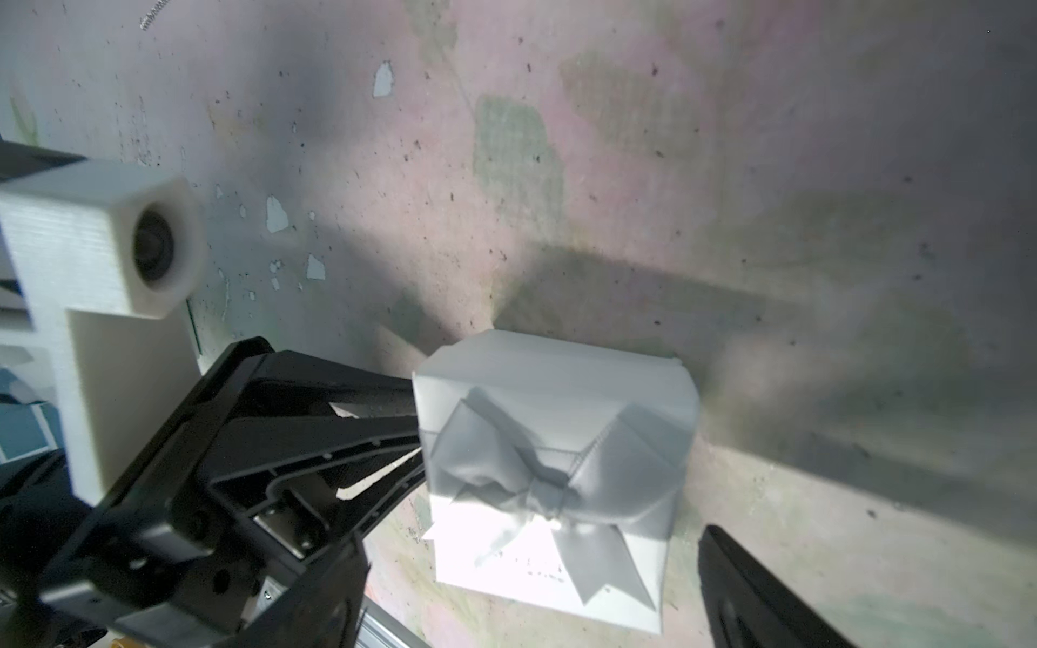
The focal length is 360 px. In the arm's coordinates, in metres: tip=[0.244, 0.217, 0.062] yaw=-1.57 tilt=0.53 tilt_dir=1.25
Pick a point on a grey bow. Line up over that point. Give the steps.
Grey bow: at (548, 498)
Where the gripper would land: (534, 531)
Gap right in the image ≈ 0.004 m
Gap up in the image ≈ 0.011 m
Image right, in the arm's axes = (cos(yaw), sin(yaw)) = (cos(-1.57), sin(-1.57)) = (0.001, -1.000)
Image up, in the arm's axes = (-sin(yaw), cos(yaw)) = (1.000, 0.001)
Move = gap right · image right + gap up · image up = 0.004 · (0.001, -1.000) + 0.011 · (1.000, 0.001) = (0.011, -0.004) m
Goal = tip + move = (0.244, 0.217) + (0.011, -0.004) = (0.255, 0.213) m
Distance to move = √(0.011² + (-0.004)²) = 0.012 m
Lined up before moving (within 0.02 m)? 0.012 < 0.02, so yes
